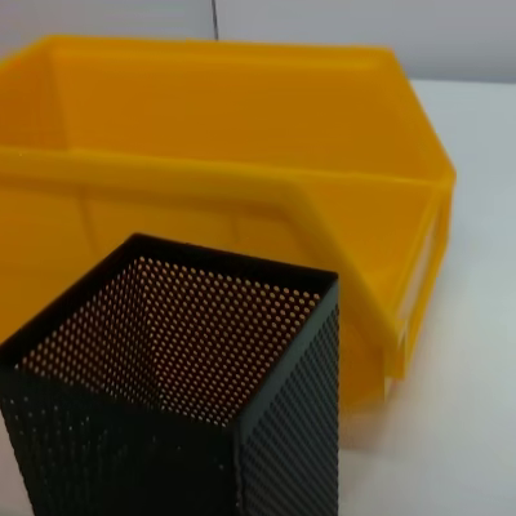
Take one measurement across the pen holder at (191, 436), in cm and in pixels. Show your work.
Actual size ≈ 10.1 cm
Edges: (5, 425), (338, 425)
Size in pixels = 338 − 5 = 333 px
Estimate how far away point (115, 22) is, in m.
0.559
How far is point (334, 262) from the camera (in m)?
0.263
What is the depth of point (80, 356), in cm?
23.6
